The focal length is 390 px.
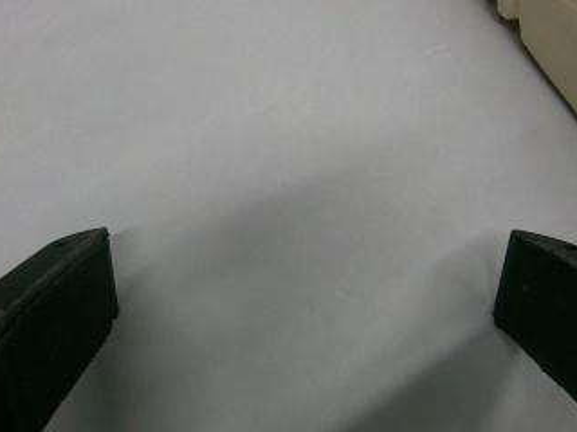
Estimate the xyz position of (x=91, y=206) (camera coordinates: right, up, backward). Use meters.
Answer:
(-0.057, 0.003, -0.109)

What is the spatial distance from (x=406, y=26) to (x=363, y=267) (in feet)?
0.31

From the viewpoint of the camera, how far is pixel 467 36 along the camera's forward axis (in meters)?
0.14

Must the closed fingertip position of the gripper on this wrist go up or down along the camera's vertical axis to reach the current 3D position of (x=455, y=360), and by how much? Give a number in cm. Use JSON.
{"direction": "down", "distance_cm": 2.9}

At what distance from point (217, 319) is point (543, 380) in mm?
73

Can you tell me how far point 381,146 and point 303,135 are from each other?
0.02 meters

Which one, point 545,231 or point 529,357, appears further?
point 545,231

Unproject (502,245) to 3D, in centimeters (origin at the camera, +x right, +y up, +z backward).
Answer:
(5.8, -0.8, -11.0)

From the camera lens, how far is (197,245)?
10.5cm

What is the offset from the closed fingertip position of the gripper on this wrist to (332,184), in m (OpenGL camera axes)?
(0.008, 0.016, -0.002)

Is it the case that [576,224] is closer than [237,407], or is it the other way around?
[237,407]

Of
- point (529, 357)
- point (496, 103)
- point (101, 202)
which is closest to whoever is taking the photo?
point (529, 357)

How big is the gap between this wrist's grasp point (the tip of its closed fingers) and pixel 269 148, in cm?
3.0

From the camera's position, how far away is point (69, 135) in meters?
0.12

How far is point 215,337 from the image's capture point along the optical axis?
9.5 cm

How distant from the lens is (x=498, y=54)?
5.54 inches

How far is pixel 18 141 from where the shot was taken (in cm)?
11.7

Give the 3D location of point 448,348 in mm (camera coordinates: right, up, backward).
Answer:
(39, -32, -97)

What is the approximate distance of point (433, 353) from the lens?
9.7 centimetres

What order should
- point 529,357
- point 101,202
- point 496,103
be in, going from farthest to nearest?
point 496,103
point 101,202
point 529,357

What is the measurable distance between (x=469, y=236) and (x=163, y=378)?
8.8 cm

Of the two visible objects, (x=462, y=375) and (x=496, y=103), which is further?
(x=496, y=103)

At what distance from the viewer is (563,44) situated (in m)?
0.13

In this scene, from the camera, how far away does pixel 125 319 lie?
0.09 meters

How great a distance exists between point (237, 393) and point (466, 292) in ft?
0.21

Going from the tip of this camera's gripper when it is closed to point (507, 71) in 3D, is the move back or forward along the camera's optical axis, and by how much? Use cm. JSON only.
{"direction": "forward", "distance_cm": 2.5}
